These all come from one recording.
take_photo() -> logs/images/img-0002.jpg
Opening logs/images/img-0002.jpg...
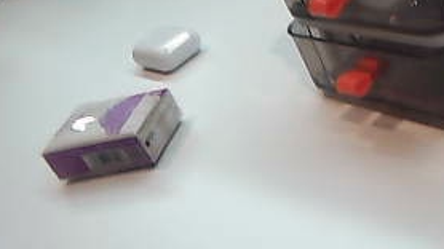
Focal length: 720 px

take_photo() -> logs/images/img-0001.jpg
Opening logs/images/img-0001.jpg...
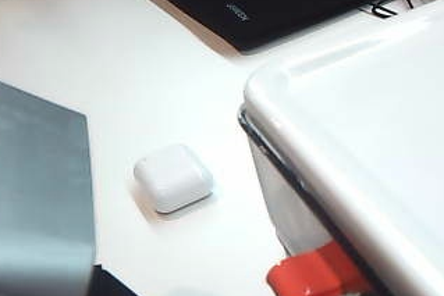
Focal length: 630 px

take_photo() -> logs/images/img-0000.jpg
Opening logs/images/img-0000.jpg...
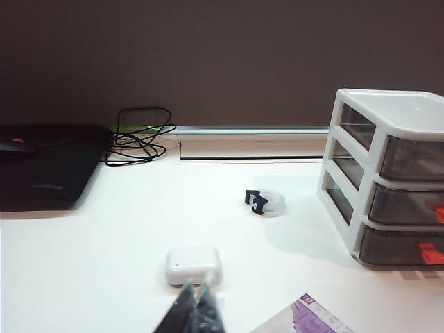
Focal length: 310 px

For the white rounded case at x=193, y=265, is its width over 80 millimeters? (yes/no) No
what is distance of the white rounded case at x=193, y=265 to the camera 303 millimeters
